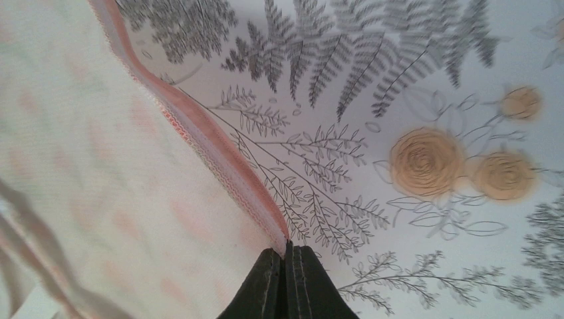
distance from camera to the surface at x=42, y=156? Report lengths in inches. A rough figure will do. 7
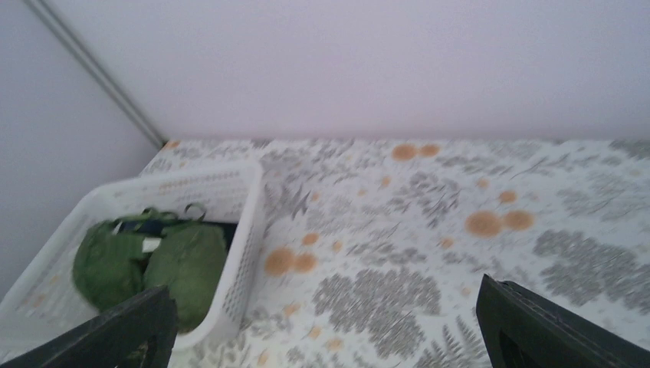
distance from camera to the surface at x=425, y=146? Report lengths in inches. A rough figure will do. 21
